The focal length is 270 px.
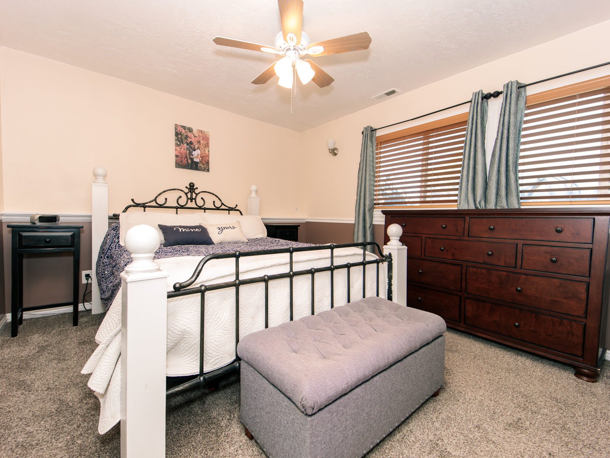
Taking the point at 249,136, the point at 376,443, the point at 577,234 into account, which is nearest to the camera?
the point at 376,443

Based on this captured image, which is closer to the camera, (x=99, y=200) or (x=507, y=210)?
(x=507, y=210)

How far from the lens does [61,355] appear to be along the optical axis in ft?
5.75

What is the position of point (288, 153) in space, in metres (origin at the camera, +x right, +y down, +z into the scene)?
(-0.28, -1.23, 4.39)

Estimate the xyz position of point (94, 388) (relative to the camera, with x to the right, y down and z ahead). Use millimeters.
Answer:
(-793, 598, 978)

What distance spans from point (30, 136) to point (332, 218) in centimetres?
347

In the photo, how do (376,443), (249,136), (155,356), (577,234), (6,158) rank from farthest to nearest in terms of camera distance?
(249,136)
(6,158)
(577,234)
(376,443)
(155,356)

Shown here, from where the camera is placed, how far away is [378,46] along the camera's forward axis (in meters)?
2.32

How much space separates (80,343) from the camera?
1.94m

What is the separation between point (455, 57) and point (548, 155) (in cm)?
115

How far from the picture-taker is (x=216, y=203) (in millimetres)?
3561

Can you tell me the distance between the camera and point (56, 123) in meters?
2.47

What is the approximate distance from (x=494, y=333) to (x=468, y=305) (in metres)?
0.24

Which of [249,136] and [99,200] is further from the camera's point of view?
[249,136]

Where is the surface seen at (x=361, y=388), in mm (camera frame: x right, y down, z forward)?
(202, 585, 1002)

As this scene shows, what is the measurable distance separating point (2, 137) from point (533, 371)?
4.49 m

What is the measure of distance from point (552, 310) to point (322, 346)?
1757 mm

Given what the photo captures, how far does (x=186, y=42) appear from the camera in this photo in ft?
7.19

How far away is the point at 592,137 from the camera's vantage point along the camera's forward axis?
211 cm

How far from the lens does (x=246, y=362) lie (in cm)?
110

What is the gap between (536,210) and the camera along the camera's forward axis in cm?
192

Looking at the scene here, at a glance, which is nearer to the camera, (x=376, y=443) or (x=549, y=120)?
(x=376, y=443)

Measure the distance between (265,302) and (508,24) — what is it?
263 centimetres
